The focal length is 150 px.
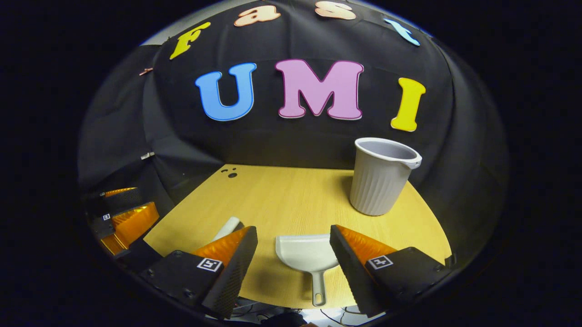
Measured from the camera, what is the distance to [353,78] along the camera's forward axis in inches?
15.70

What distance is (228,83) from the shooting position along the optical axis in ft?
1.454

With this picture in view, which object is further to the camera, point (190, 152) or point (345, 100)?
point (190, 152)

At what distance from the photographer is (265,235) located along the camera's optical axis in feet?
1.294

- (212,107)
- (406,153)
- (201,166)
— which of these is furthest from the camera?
(201,166)

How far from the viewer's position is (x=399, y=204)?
0.443 meters

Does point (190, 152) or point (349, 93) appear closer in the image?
point (349, 93)

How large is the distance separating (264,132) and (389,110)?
539 millimetres

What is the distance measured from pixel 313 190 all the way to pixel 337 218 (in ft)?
0.590

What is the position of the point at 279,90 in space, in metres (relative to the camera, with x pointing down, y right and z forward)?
(-0.321, -0.043, 0.464)

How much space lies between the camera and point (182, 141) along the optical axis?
624mm

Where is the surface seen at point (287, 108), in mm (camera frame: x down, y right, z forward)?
(-251, -17, 512)

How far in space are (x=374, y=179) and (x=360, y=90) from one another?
14.61 inches

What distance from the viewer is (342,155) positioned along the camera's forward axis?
61.5cm

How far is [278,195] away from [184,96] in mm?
683

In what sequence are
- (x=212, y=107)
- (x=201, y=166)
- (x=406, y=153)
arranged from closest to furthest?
1. (x=406, y=153)
2. (x=212, y=107)
3. (x=201, y=166)

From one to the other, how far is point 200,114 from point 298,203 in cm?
61.7

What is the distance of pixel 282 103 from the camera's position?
1.634 feet

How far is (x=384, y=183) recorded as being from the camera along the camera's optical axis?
34.0 centimetres

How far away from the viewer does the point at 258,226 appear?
42.9 centimetres

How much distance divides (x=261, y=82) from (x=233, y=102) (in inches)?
5.71

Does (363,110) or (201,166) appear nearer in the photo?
(363,110)

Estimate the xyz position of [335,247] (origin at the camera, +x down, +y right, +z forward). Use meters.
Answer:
(0.090, 0.043, 0.119)
